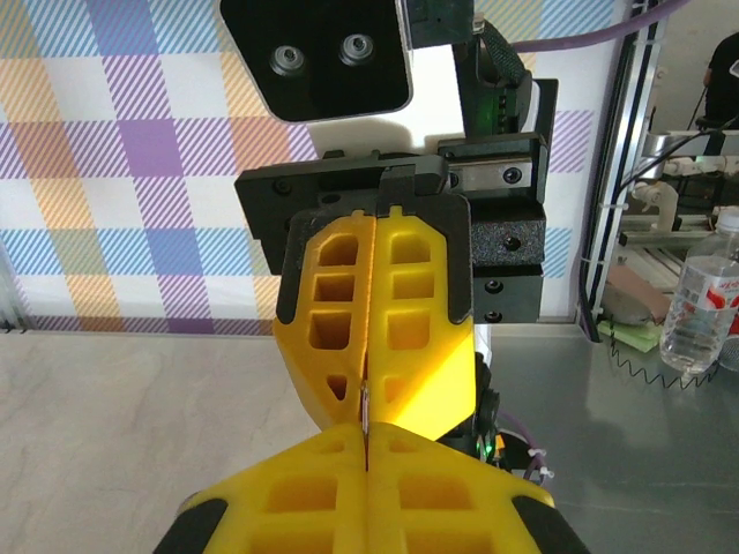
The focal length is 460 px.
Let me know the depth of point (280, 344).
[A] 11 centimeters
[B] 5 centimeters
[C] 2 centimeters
A

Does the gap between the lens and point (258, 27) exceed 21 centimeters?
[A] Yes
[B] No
B

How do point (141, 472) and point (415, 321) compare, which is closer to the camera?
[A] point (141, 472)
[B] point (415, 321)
B

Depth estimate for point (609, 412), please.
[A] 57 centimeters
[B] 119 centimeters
A

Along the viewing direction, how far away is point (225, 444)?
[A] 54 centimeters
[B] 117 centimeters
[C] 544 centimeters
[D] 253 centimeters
A

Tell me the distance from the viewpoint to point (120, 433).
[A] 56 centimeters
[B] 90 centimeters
A

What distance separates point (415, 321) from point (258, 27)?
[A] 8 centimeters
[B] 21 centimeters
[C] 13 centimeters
A

